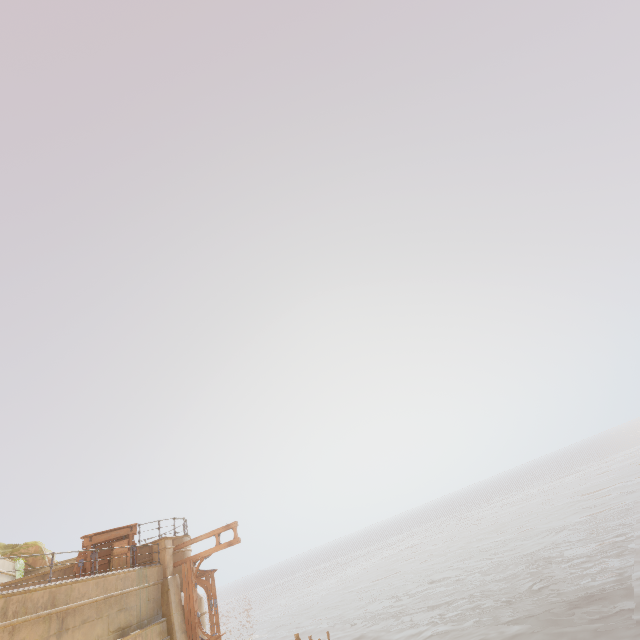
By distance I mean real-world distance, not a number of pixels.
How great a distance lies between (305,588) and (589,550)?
67.6 meters

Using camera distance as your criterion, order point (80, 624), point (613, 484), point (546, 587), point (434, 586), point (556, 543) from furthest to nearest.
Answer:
point (613, 484) > point (434, 586) > point (556, 543) > point (546, 587) > point (80, 624)

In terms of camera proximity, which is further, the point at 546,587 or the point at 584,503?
the point at 584,503

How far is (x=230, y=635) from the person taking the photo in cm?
4959

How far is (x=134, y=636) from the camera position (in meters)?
12.5

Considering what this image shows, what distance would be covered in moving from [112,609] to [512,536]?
143ft

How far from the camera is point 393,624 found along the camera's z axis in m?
24.8

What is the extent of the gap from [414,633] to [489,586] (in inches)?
293

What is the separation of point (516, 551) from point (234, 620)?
63.4m

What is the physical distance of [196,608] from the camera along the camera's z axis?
1573 cm

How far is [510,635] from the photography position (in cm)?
1620

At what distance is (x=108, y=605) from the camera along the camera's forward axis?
12.1 m

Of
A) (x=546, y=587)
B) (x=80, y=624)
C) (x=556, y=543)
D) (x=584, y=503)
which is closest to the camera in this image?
(x=80, y=624)

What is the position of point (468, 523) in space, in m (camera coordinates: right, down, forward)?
(31.96, 43.80, 68.88)

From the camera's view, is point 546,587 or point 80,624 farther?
point 546,587

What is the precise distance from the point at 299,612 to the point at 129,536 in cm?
4315

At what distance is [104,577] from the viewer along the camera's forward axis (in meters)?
12.3

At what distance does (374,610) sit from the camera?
30.9 metres

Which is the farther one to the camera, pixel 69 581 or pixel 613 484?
pixel 613 484

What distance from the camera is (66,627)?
33.8ft

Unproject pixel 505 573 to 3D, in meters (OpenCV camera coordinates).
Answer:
(15.14, 20.68, 26.11)

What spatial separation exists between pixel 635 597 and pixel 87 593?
2367 centimetres

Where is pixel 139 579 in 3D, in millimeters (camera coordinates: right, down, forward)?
(-7928, 11397, 14055)
